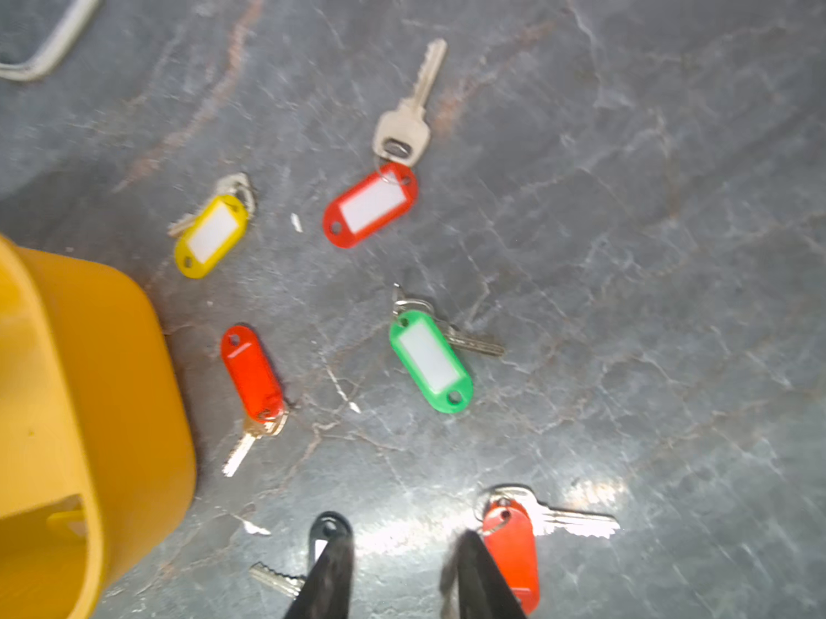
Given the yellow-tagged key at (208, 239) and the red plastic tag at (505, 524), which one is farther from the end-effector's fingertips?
The yellow-tagged key.
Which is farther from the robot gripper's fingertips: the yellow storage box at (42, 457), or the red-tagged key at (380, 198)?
The yellow storage box.
